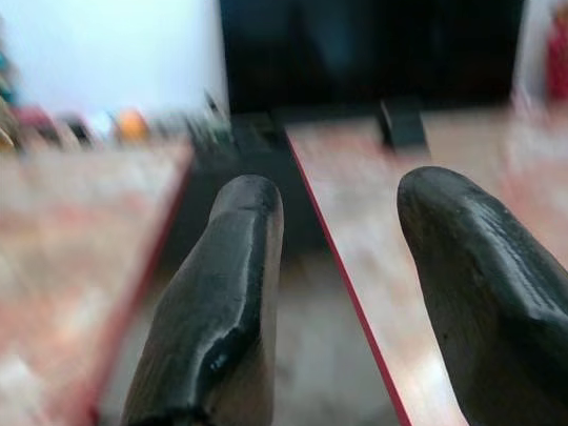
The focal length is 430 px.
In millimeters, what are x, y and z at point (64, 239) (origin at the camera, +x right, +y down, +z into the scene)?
(-280, 34, 538)

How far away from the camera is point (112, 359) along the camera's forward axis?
346 millimetres

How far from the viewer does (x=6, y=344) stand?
0.358 metres

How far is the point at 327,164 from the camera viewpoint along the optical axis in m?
0.770

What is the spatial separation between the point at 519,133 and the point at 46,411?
3.189ft

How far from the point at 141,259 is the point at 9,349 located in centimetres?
15.8

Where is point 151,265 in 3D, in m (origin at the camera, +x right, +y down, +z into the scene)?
(-0.152, 0.060, 0.485)

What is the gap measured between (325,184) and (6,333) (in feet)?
1.495

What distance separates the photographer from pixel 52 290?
0.431 meters

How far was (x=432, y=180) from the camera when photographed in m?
0.089

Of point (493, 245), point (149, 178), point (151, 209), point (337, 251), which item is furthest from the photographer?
point (149, 178)

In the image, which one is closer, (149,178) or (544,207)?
(544,207)

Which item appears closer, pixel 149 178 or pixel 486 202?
pixel 486 202

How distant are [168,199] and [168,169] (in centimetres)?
16.7

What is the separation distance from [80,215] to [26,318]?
9.60 inches

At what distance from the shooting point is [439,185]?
8.5 cm

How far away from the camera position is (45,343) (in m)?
0.357

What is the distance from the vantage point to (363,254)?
1.520ft

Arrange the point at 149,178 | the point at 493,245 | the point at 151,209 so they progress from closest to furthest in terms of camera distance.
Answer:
the point at 493,245, the point at 151,209, the point at 149,178

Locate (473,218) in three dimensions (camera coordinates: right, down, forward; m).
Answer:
(0.032, 0.001, 0.071)

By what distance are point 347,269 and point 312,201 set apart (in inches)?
7.63

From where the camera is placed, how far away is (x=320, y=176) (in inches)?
28.00

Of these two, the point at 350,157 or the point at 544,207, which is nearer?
the point at 544,207
